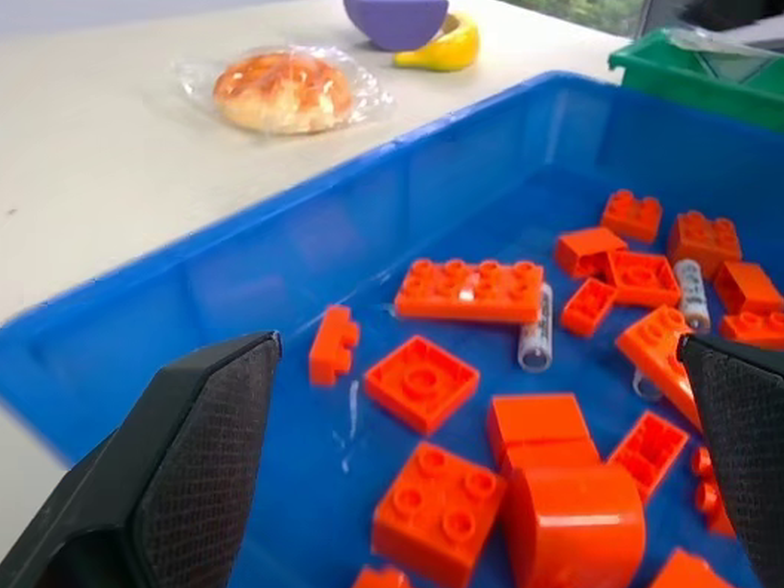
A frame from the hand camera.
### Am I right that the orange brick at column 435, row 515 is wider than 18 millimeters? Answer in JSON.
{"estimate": true}

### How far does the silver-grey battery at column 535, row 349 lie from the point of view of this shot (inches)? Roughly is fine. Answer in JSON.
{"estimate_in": 9}

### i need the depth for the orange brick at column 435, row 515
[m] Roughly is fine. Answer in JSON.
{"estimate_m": 0.17}

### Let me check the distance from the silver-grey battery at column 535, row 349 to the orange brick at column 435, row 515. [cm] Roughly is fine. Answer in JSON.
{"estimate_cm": 9}

